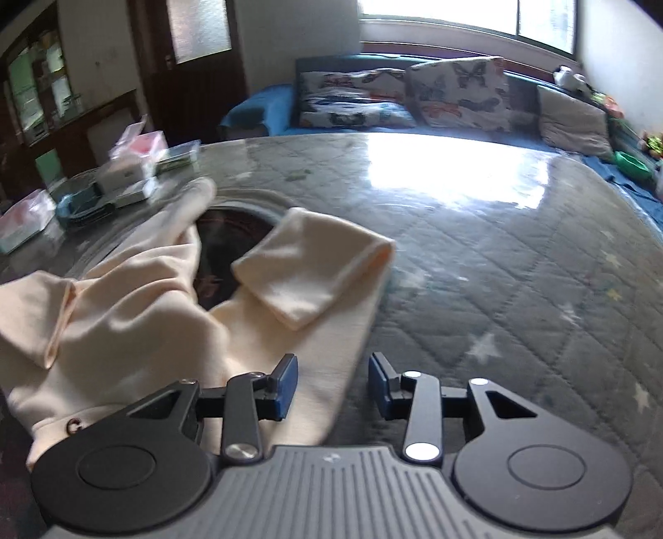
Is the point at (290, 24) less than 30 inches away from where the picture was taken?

Nope

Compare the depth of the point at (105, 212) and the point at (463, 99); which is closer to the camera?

The point at (105, 212)

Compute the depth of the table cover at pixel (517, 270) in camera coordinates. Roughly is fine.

About 9 inches

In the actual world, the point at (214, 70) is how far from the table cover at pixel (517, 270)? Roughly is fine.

About 98 inches

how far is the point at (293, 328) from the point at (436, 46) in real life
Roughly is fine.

About 96 inches

